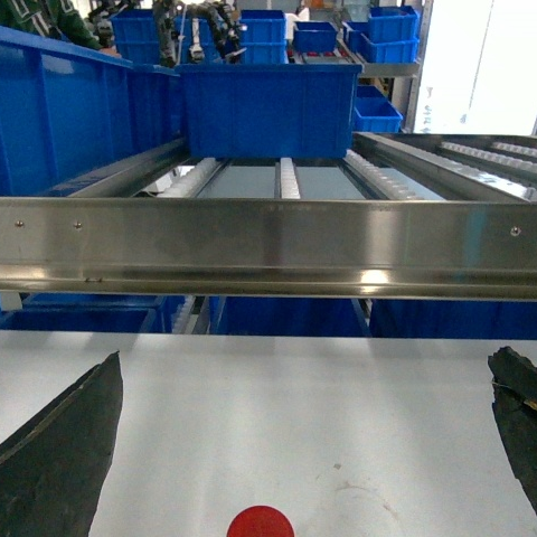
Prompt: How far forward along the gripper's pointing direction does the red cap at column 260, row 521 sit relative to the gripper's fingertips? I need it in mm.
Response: 59 mm

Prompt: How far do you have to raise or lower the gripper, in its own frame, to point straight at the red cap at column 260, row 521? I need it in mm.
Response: 154 mm down

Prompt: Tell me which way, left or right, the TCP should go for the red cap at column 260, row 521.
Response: left

